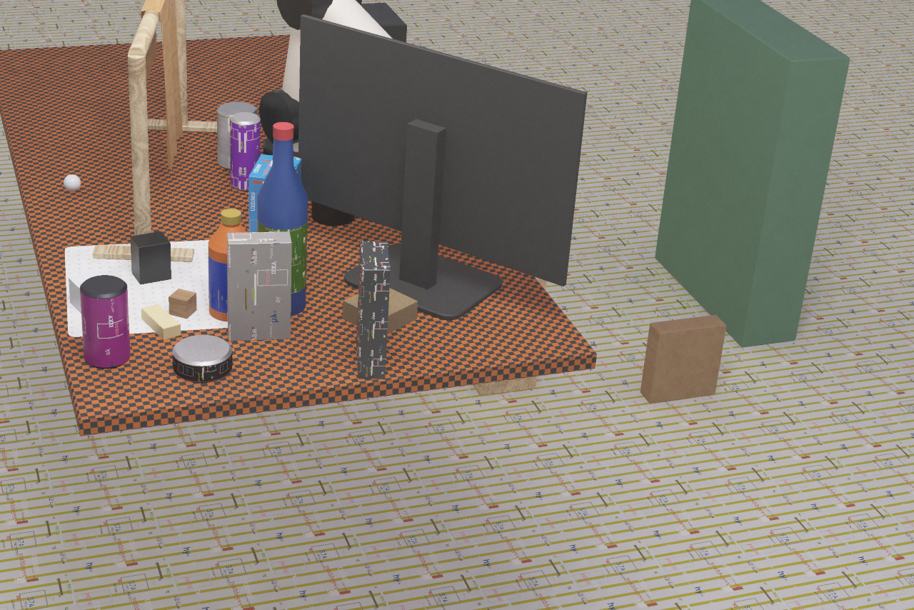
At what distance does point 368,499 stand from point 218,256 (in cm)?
119.6

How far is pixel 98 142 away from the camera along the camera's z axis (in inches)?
116.08

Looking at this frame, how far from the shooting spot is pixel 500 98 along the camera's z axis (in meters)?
2.314

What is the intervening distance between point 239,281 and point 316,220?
43.9 cm

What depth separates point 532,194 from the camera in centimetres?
235.0

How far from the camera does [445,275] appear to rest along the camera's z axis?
2.545m

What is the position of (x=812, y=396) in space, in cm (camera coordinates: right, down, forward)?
(88.9, 22.8, 391.2)

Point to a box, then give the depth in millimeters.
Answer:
[258, 286], 2299 millimeters

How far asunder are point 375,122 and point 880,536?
1.627 m

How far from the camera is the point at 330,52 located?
2.452m

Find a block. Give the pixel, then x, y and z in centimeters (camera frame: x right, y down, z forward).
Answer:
(161, 321), at (-44.2, 2.5, 233.2)

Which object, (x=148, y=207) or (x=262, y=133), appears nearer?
(x=148, y=207)

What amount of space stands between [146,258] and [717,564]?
146.7cm

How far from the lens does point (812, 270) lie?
4.529 metres

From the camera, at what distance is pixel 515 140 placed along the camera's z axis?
2.329 m

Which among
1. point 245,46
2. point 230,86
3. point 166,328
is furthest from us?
point 245,46

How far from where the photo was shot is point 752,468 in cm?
361.0

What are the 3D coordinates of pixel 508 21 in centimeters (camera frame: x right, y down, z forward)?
(20.7, -114.9, 633.1)

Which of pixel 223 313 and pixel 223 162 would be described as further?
pixel 223 162
